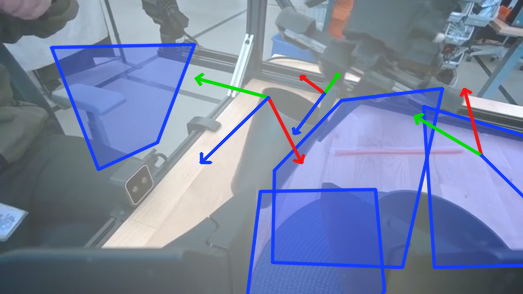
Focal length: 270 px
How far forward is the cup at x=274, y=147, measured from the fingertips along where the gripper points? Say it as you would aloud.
six inches
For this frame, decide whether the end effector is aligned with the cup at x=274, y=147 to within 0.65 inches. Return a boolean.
false
